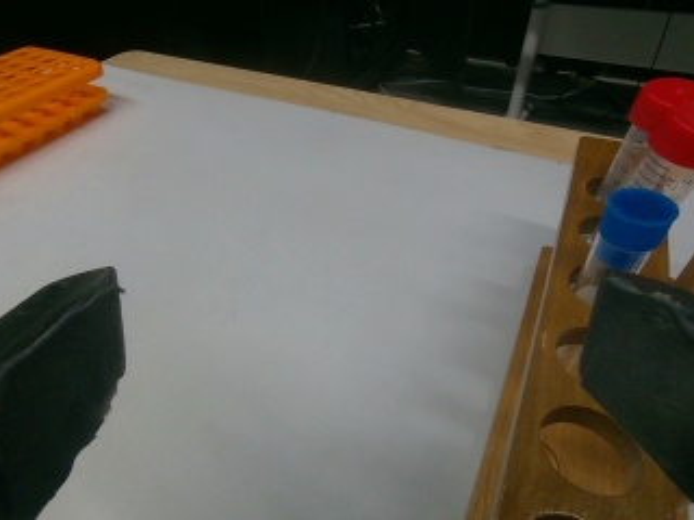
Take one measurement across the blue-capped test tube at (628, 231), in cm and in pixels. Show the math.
Real size ≈ 3.9 cm
Edge pixels: (587, 302), (651, 192)
Size in the image = √((651 − 587)² + (302 − 192)²) = 127 px
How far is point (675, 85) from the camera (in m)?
0.15
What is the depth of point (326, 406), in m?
0.22
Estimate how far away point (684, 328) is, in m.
0.07
